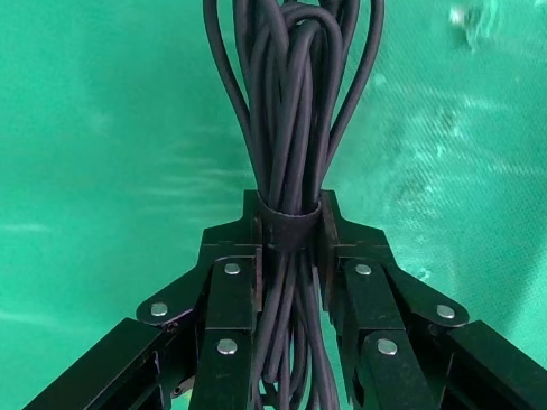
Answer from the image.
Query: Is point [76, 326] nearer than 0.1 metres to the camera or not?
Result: no
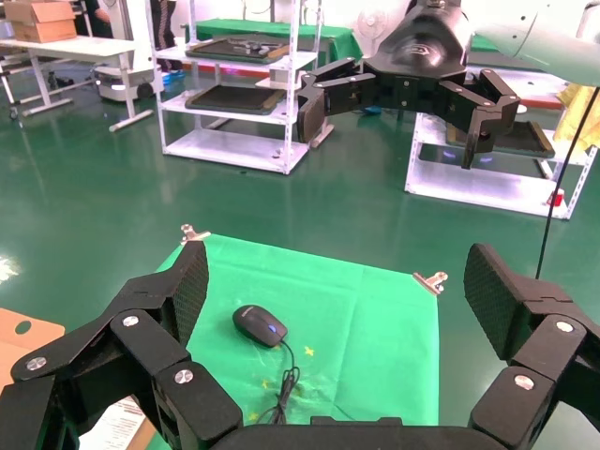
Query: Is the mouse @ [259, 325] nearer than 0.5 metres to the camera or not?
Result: no
